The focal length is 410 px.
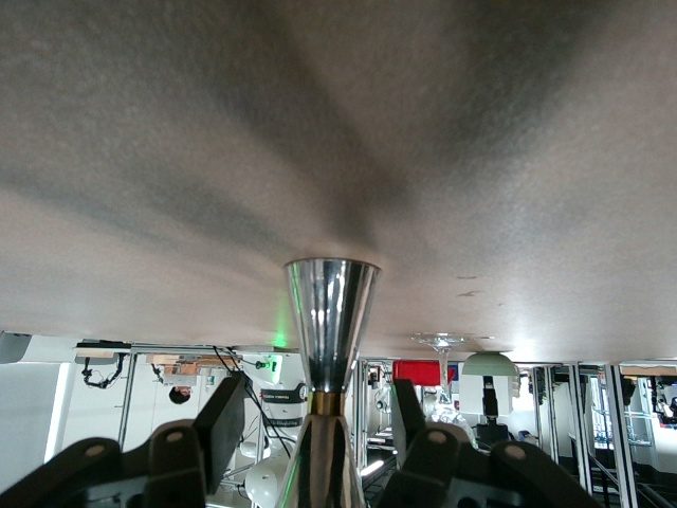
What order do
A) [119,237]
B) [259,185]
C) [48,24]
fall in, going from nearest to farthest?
[48,24] → [259,185] → [119,237]

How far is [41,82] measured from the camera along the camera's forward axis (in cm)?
5.7

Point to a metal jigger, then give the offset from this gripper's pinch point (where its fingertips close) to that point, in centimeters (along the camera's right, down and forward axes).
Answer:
(330, 307), offset (0.6, -4.4, -1.4)

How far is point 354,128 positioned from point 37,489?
10.5cm

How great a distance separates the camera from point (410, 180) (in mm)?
86

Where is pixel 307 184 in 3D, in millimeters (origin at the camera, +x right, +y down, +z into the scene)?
(-8, -16, 89)

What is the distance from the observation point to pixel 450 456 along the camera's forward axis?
0.106m

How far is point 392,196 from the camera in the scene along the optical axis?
0.094 metres

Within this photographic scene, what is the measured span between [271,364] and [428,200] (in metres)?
1.124

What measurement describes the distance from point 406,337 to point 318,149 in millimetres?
491

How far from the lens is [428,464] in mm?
100

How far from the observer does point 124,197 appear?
0.322 ft

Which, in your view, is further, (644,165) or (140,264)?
(140,264)

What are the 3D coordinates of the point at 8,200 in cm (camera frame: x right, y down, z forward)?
(-8.4, -1.5, 10.2)

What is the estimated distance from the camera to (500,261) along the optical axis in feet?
0.485

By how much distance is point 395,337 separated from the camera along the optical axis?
21.54 inches

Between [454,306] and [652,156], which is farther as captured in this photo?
[454,306]
